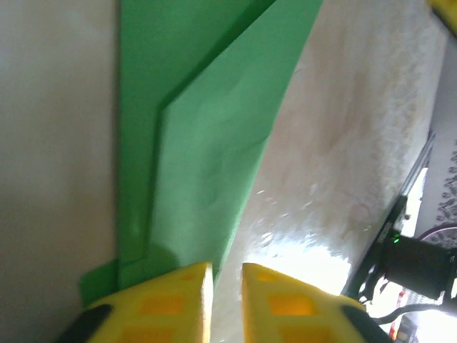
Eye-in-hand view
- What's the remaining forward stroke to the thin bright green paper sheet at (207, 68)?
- Only counting the approach direction, the thin bright green paper sheet at (207, 68) is forward of the fingertip plane by 17 millimetres.
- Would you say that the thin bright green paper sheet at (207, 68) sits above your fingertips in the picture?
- Yes.
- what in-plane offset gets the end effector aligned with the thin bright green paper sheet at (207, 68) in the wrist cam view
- In the wrist camera view, aligning the jaws with the thin bright green paper sheet at (207, 68) takes a move of 6 millimetres to the left and 64 millimetres up.
